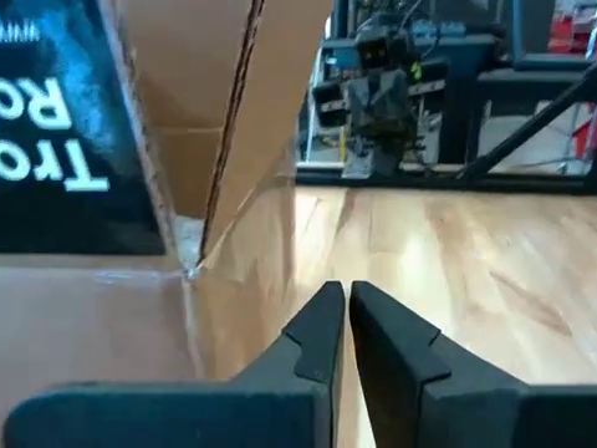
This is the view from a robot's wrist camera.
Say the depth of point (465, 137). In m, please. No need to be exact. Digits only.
1.09
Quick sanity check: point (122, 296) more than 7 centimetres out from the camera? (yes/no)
yes
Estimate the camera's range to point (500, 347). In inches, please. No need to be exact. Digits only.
13
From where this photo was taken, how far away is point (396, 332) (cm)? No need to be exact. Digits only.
7
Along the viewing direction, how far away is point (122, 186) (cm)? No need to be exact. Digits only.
12
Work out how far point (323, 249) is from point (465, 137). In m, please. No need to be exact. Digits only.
0.76
